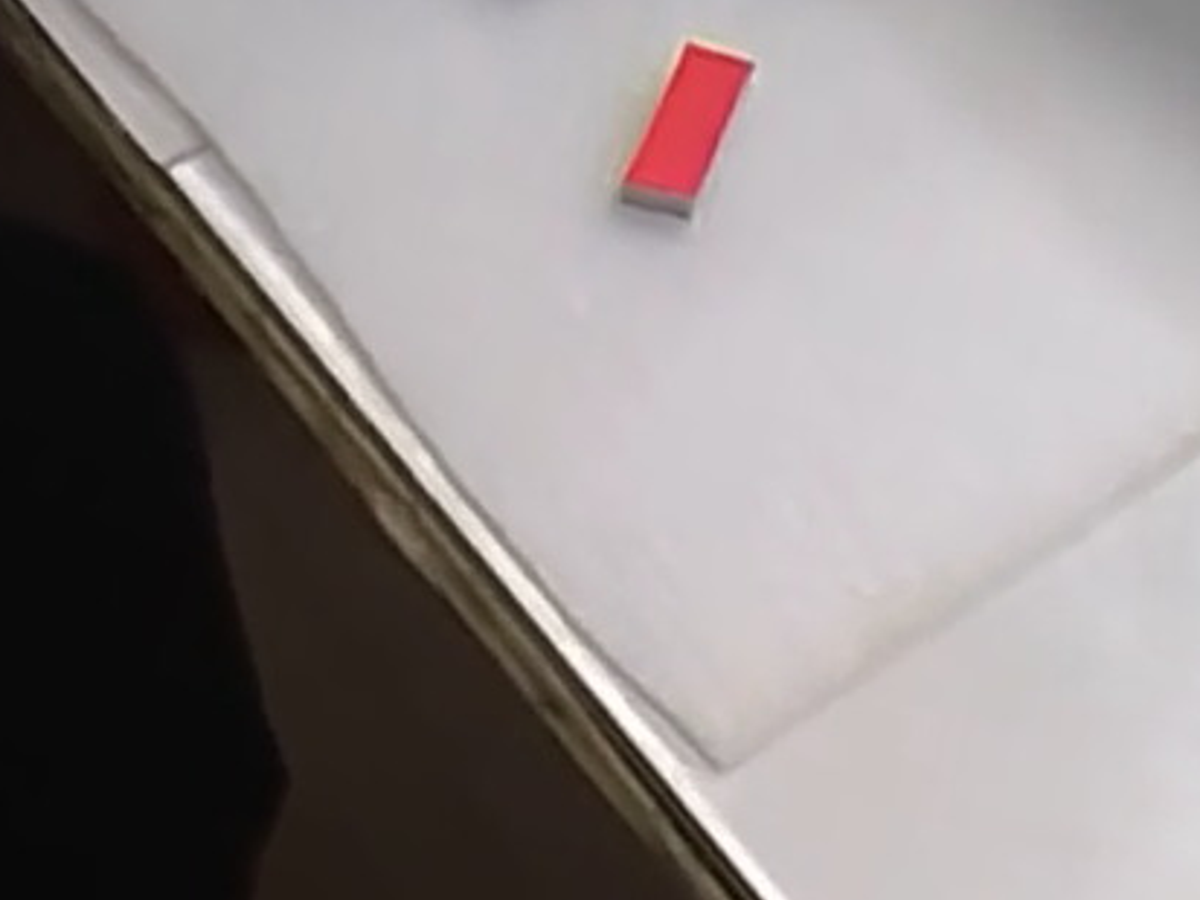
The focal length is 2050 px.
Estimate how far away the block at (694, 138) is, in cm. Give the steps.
Opposite edges: (720, 47), (652, 209)
Physical span: about 3.0 cm
Apparent span = sqrt((720 - 652)^2 + (209 - 47)^2) = 176 px
Distance from the camera = focal length * physical span / apparent span = 2050 * 3.0 / 176 = 34.9 cm
